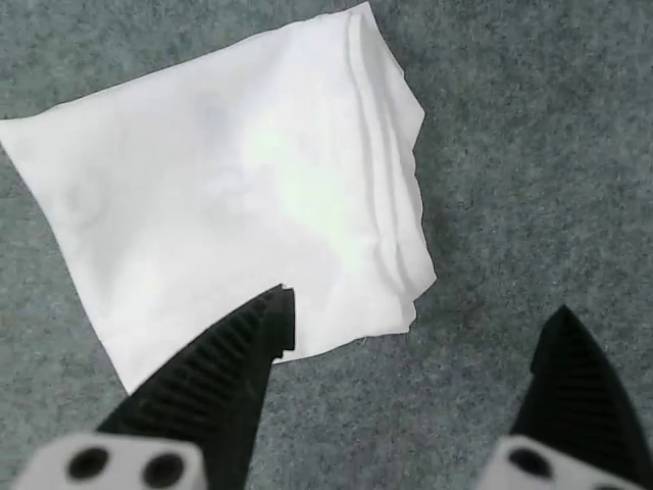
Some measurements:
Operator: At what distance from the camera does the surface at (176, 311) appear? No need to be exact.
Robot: 22 cm.
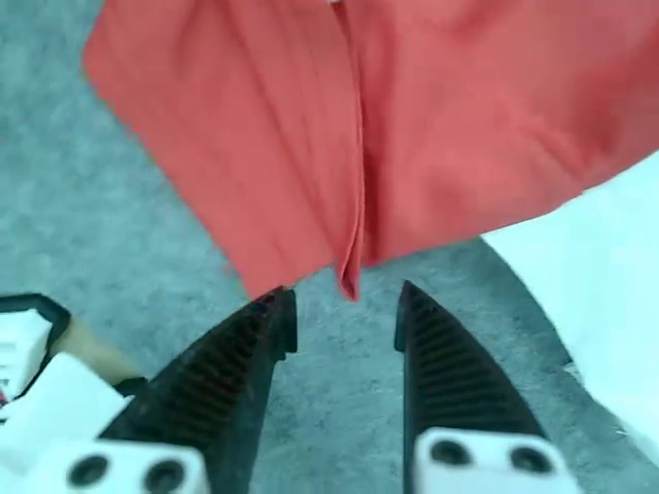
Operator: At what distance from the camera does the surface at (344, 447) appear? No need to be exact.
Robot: 22 cm.
